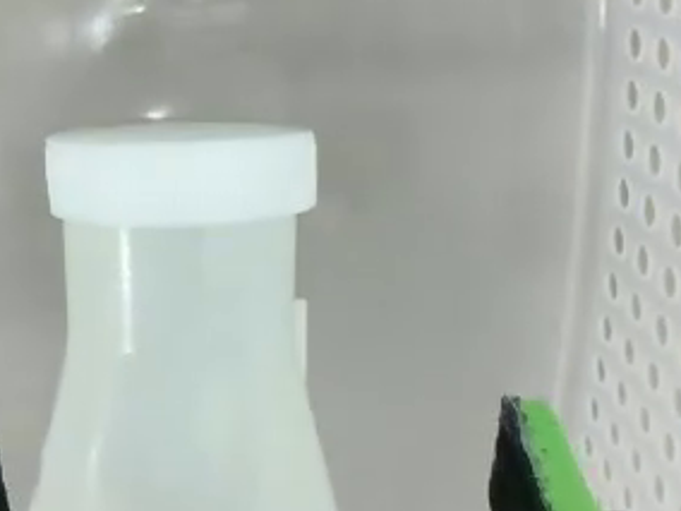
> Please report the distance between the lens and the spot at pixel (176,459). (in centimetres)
15.6
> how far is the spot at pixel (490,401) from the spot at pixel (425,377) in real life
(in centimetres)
2.2
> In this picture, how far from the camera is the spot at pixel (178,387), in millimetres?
155
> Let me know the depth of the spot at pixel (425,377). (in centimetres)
22.9
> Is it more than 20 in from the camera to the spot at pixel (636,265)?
No.
